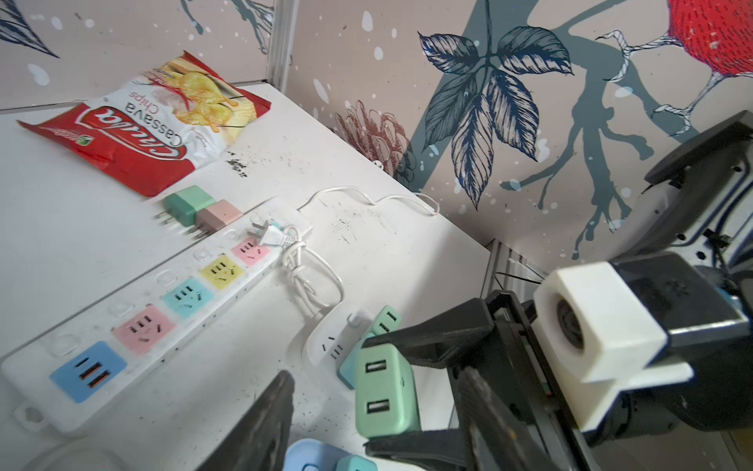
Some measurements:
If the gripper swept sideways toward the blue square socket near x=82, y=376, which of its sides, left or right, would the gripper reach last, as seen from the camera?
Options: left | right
left

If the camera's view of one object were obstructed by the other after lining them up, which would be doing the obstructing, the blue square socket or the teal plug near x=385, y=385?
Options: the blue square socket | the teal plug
the teal plug

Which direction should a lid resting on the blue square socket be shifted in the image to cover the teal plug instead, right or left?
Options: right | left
right

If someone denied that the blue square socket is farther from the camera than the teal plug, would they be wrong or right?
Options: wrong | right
wrong

